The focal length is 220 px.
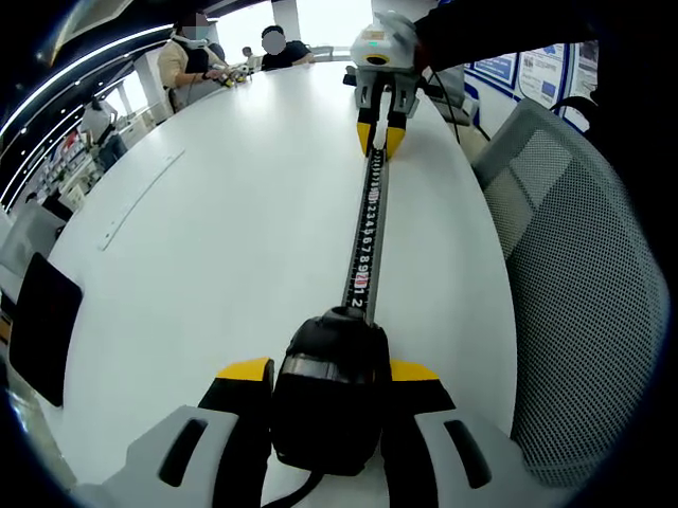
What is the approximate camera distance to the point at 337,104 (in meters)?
0.463

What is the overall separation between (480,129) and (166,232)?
309.5cm

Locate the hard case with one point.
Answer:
(329, 402)

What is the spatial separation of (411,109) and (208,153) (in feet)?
1.227

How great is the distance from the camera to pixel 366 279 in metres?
0.181

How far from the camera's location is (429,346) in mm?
151

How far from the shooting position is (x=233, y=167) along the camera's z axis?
309 millimetres

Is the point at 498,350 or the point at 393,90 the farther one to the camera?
the point at 393,90

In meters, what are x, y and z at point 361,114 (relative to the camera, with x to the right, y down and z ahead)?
(0.037, -0.198, 0.262)

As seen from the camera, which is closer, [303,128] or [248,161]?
[248,161]

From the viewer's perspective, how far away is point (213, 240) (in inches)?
8.76

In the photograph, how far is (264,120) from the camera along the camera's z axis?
431mm

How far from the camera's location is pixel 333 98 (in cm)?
49.5

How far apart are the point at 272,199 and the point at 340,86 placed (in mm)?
632

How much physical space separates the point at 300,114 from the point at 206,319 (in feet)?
1.505

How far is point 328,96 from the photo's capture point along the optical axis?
0.515 meters

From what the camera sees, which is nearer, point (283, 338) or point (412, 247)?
point (283, 338)

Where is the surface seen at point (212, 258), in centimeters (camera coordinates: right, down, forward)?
(-12.7, 0.0, 20.9)
